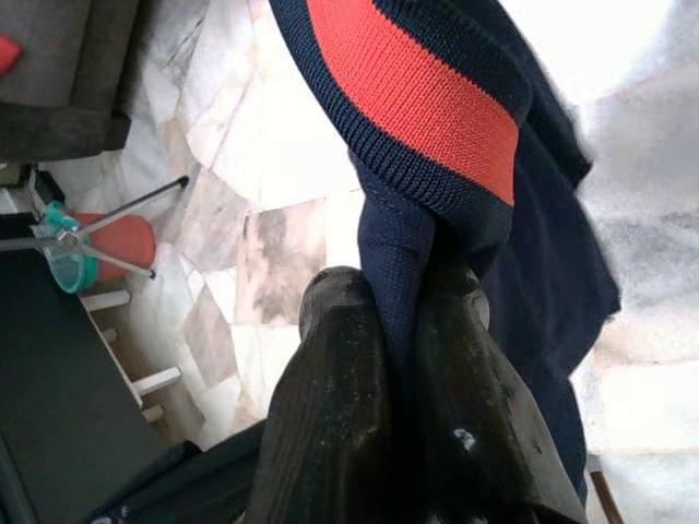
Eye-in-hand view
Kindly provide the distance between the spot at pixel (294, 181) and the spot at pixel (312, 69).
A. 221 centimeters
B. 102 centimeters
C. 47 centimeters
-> B
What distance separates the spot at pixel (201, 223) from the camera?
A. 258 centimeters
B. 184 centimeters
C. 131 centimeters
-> C
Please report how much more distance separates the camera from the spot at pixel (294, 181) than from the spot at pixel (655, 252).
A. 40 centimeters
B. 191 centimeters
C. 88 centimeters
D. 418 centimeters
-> A
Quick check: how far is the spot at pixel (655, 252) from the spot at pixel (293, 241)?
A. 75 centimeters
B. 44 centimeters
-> A
